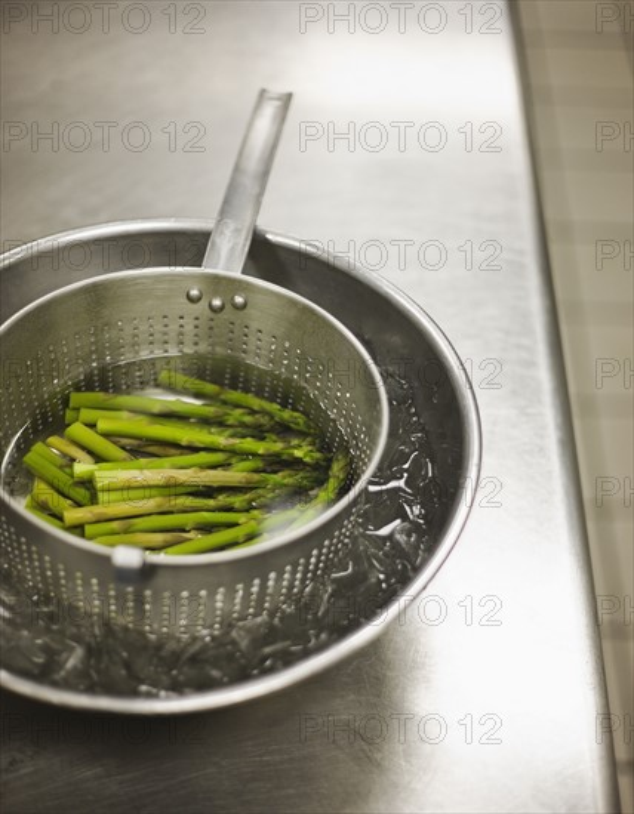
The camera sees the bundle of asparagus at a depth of 0.786 m.
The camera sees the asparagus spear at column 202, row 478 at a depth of 0.783 m.
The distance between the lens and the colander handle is 0.820 m.
